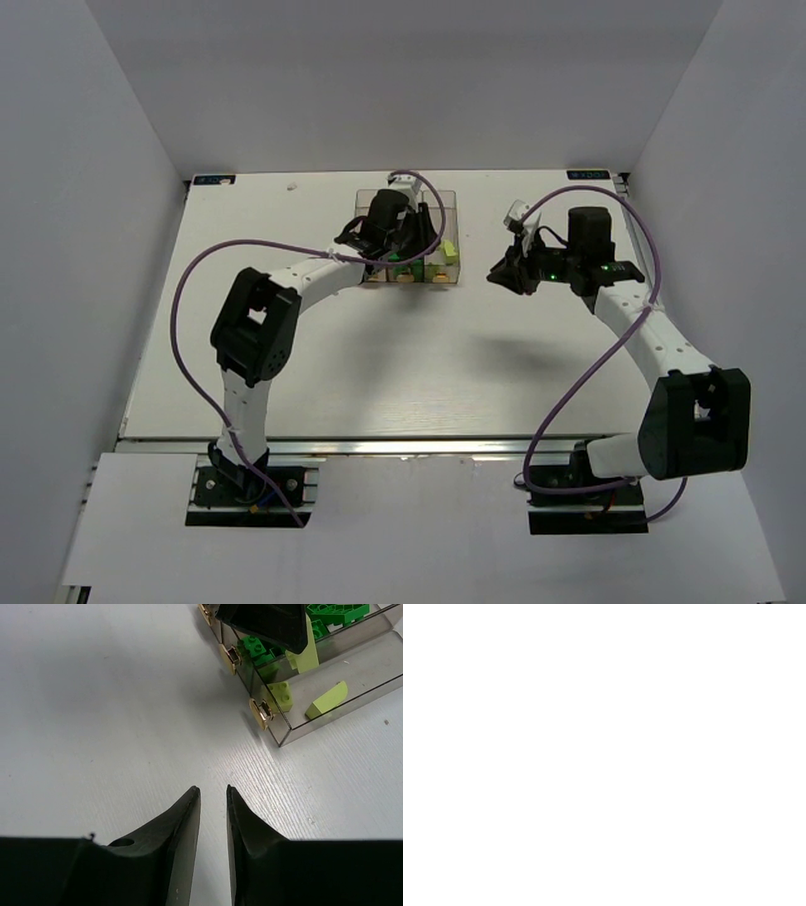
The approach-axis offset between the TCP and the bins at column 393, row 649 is 26.8 cm.
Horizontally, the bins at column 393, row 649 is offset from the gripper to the right.
